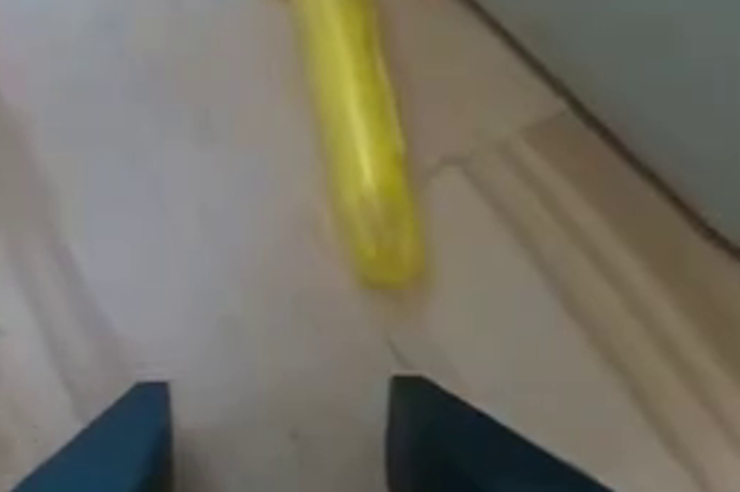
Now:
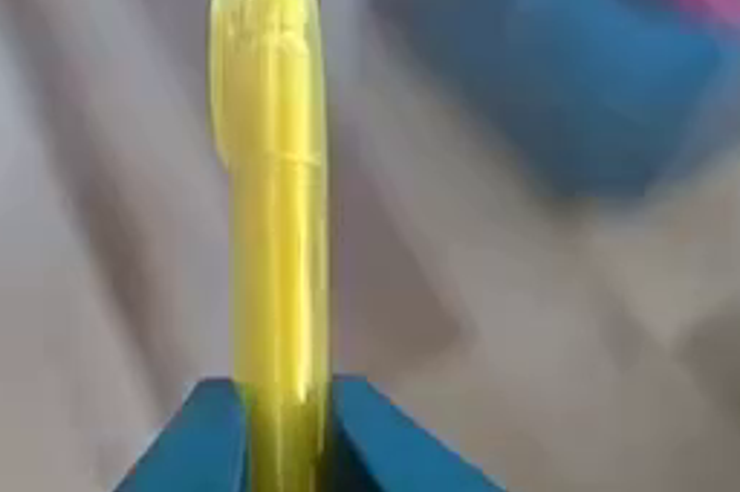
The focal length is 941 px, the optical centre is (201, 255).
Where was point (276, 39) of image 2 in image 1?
moved
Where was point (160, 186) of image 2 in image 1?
out of view
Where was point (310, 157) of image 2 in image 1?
moved
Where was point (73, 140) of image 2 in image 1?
out of view
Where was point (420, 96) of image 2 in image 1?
out of view
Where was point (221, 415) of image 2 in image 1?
on the gripper
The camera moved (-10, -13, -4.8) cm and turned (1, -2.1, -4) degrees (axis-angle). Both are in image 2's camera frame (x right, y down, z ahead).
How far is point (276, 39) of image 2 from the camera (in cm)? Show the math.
Match in image 1: it moved, so can't triangulate
Depth by eye ≈ 11.3 cm
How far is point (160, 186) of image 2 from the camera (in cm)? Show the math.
Match in image 1: out of view, so can't triangulate
Depth by eye ≈ 28.4 cm
